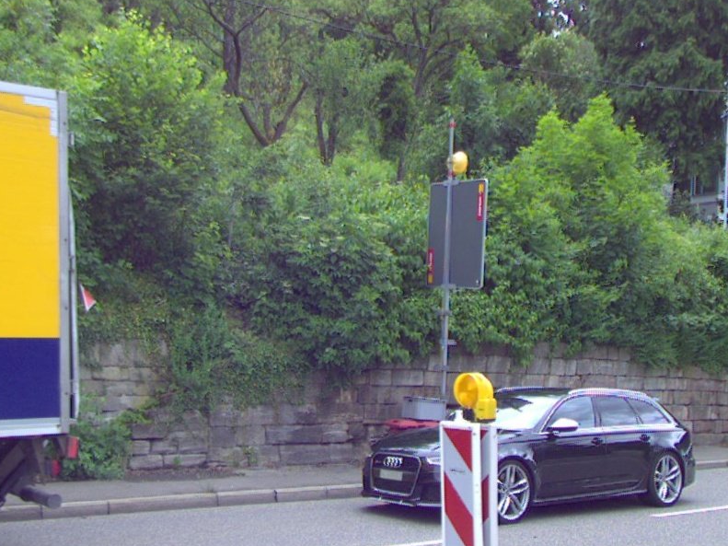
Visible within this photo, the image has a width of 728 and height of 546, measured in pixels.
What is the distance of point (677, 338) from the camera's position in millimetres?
19775

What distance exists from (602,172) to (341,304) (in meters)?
8.65

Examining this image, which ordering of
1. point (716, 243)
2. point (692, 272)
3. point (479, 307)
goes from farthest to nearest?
point (716, 243) → point (692, 272) → point (479, 307)

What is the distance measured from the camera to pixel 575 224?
1876 cm

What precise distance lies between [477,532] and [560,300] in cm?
1237

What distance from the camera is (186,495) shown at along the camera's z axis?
1024 cm

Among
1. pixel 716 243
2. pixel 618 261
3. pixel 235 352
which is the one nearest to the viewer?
pixel 235 352

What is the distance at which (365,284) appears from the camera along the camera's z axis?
13.5 m

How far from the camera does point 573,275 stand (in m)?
17.7

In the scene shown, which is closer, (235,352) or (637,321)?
(235,352)

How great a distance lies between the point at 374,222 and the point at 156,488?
19.1 ft

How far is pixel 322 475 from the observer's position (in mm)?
11794

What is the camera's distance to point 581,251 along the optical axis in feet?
59.7

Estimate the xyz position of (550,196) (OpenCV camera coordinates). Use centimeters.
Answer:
(357, -138, 1845)

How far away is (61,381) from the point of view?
21.4 ft

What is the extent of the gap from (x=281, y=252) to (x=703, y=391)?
10961 mm

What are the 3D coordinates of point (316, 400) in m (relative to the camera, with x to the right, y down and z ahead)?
(-0.75, 1.91, 13.94)

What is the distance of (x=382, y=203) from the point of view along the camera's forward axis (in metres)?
15.4

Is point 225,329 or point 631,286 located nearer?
point 225,329

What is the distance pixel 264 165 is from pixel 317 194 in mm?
1248

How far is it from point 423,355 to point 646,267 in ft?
20.2

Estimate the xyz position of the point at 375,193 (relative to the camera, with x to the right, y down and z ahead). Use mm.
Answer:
(136, -1230, 15266)

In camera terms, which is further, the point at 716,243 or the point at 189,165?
the point at 716,243
